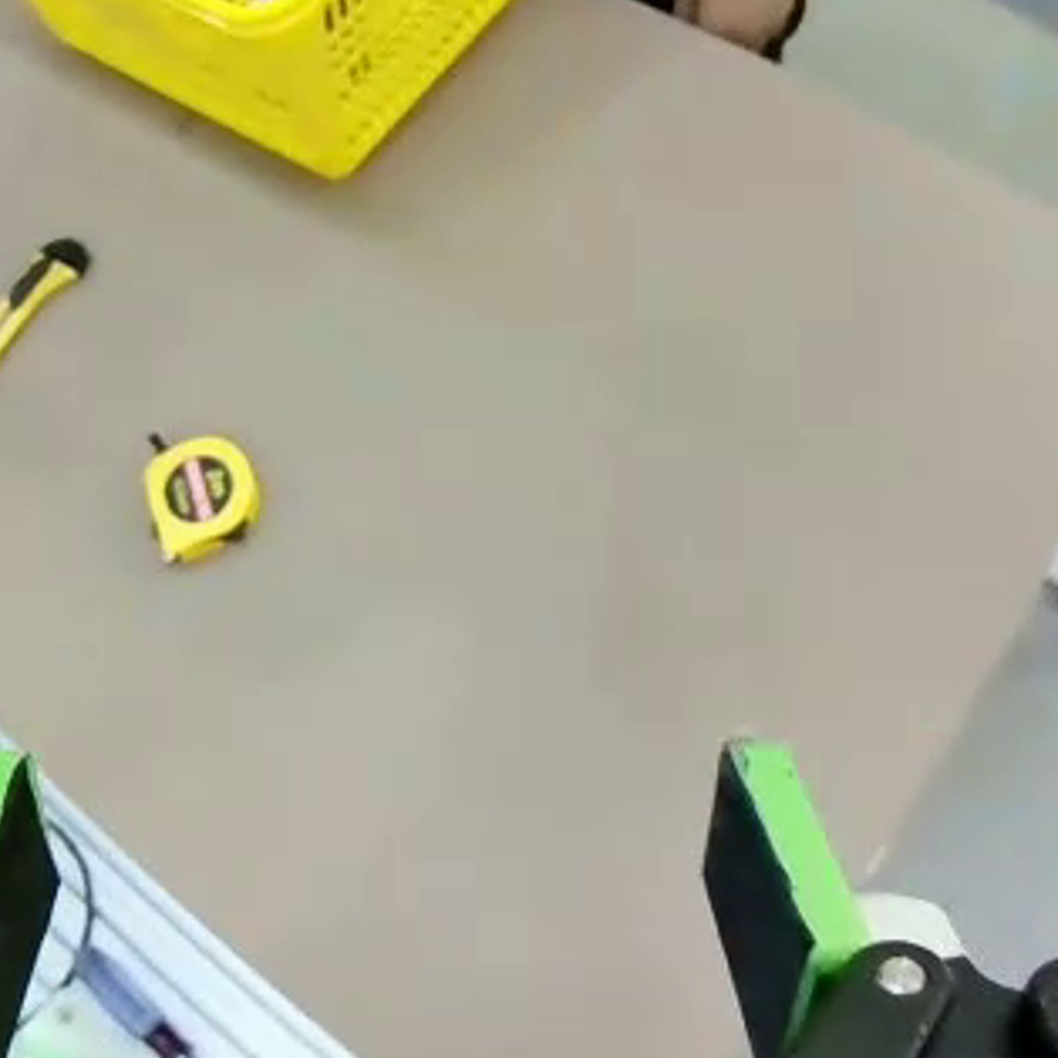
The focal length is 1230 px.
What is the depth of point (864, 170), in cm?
67.6
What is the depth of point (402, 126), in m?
0.756
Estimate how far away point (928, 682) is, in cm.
54.5
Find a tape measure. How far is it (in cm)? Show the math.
Pixel: (200, 483)
Opposite edges: (202, 439), (202, 557)
Span in the image = 557 - 439 = 118 px
Physical span ≈ 6.4 cm
Depth = focal length * physical span / span in the image = 1230 * 6.4 / 118 = 66.7 cm
